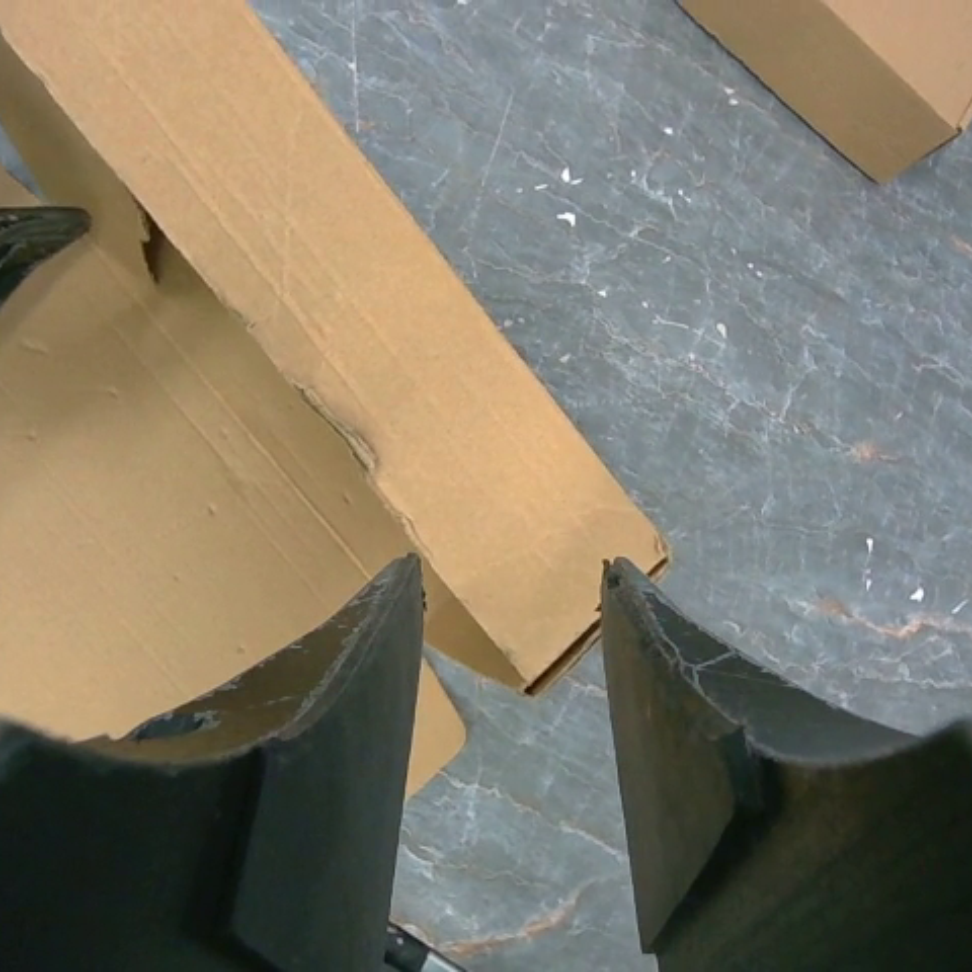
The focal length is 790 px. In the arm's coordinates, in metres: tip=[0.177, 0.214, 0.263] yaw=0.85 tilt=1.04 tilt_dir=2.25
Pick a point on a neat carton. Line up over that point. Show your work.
Neat carton: pixel (887, 75)
Spot straight below the gripper: (369, 582)
Offset right in the picture ≈ 0.276 m
Offset up in the picture ≈ 0.285 m
Picture right, in the arm's axes = (cos(yaw), sin(yaw)) = (cos(0.85), sin(0.85)) = (0.660, 0.751)
Picture up, in the arm's axes = (-sin(yaw), cos(yaw)) = (-0.751, 0.660)
Move = offset right · picture right + offset up · picture up = 0.276 · (0.660, 0.751) + 0.285 · (-0.751, 0.660) = (-0.032, 0.395) m
Target = tip + move = (0.177, 0.214) + (-0.032, 0.395) = (0.145, 0.609) m
Length of the move = √((-0.032)² + 0.395²) = 0.396 m
Already lined up (within 0.02 m)? 0.396 ≥ 0.02, so no
